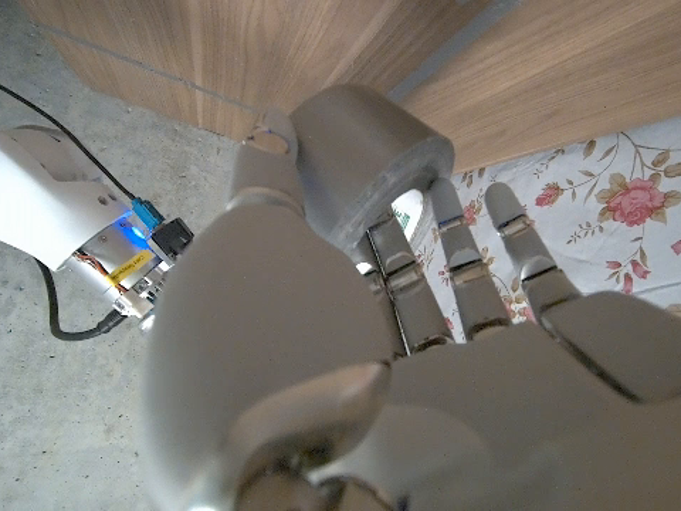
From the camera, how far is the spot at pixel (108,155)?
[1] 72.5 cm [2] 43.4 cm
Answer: [1]
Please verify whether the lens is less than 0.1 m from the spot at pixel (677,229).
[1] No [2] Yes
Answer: [1]
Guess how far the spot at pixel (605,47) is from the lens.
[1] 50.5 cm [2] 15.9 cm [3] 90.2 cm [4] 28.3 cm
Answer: [4]
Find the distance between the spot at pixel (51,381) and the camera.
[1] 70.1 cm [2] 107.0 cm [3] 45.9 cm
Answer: [1]
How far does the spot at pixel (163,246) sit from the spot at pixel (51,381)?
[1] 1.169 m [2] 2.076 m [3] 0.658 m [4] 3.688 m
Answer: [3]
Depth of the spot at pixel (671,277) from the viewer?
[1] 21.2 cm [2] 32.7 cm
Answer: [2]
